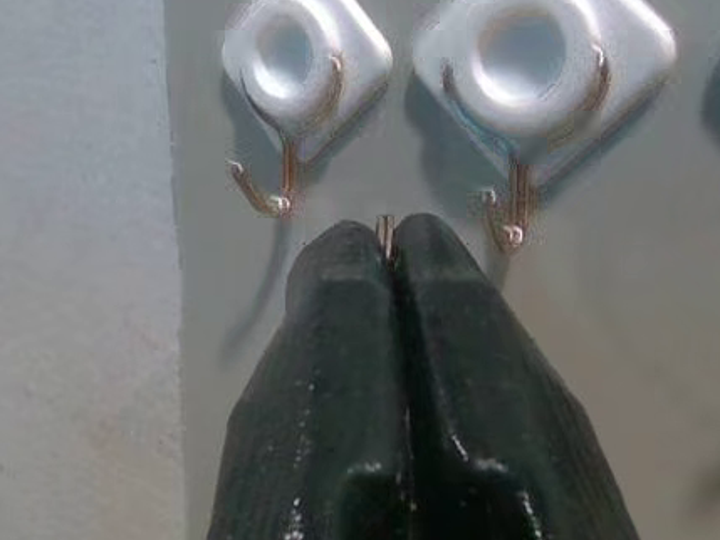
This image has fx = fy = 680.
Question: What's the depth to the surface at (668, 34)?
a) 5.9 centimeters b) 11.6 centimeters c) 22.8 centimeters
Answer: b

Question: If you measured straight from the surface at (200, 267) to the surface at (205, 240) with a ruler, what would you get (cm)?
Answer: 0.9 centimeters

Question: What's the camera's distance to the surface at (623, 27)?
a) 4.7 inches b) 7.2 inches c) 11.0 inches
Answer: a

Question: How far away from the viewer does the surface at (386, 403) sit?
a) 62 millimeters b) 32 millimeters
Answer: a

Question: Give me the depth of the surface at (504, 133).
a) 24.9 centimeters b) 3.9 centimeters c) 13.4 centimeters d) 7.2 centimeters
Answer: c

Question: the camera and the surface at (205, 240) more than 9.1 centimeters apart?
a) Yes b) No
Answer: a

